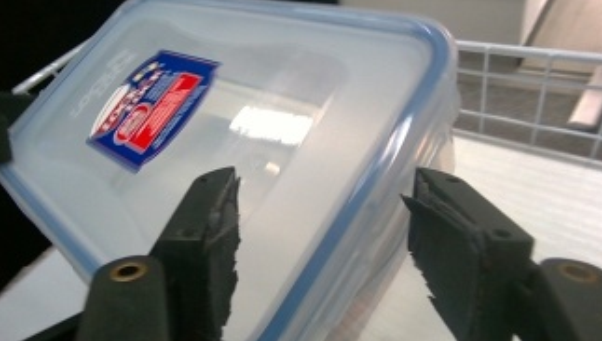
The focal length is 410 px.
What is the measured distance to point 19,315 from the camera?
0.465m

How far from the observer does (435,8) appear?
158.8cm

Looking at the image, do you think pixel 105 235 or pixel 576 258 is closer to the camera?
pixel 105 235

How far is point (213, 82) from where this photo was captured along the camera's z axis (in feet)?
0.693

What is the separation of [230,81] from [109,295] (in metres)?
0.162

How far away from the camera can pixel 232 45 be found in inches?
8.65

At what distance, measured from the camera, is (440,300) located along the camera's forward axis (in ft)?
0.293

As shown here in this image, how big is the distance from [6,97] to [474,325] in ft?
0.858

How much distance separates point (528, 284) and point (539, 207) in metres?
0.393

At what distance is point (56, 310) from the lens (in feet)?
1.500

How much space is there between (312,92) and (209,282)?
5.20 inches

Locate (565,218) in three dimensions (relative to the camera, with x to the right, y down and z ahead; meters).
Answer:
(0.255, 0.047, 0.394)

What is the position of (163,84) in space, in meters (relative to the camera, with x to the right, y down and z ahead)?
(-0.075, -0.047, 0.219)

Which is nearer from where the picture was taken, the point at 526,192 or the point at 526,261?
the point at 526,261

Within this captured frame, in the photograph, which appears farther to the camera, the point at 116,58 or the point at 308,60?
the point at 116,58

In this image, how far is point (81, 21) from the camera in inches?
45.15

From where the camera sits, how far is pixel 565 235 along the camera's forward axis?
38.2 centimetres

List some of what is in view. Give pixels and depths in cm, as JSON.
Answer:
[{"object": "container", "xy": [269, 140], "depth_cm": 18.8}]
